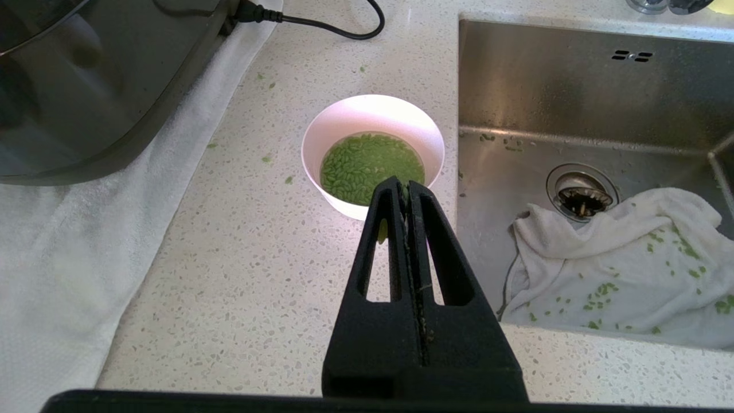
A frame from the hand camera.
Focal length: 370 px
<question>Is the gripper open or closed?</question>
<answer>The gripper looks closed, with its fingertips together.</answer>
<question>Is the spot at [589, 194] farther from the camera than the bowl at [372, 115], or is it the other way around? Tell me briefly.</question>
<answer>The spot at [589, 194] sits farther back.</answer>
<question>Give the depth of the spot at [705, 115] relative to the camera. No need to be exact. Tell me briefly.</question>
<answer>That's 594mm.</answer>
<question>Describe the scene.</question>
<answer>A black gripper reaches over a speckled, light-coloured countertop toward a white bowl holding small green pieces in liquid. To the right is a metal sink with a wet white cloth dotted with green bits, and to the left a dark appliance or container sits on a white cloth. A few green bits are scattered on the counter.</answer>
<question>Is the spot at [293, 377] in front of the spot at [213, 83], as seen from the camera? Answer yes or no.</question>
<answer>Yes.</answer>
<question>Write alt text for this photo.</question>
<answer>A black gripper points at a white bowl of green bits in liquid beside a metal sink.</answer>
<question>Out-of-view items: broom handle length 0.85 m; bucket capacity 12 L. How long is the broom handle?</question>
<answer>The broom handle is listed as 0.85 m long.</answer>
